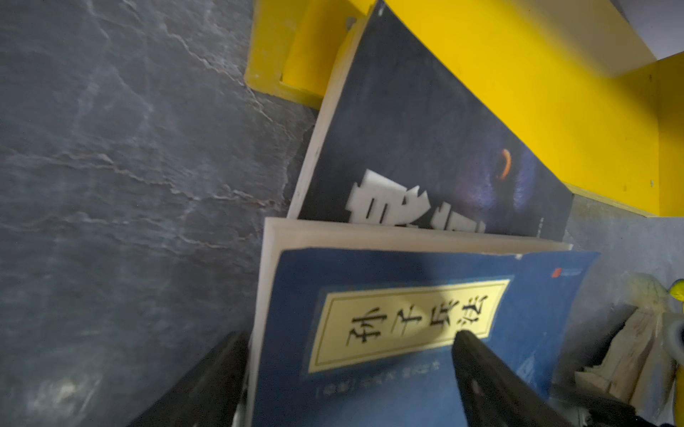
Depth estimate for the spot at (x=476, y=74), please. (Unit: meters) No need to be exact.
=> 0.15 meters.
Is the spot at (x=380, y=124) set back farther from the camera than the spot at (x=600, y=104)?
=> No.
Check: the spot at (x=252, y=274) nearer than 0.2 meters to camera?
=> Yes.
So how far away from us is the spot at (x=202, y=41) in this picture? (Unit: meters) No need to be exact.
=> 0.10 meters.
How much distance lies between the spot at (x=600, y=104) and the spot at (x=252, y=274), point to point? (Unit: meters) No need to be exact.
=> 0.34 meters.
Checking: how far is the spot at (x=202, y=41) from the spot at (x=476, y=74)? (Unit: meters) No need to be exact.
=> 0.15 meters.
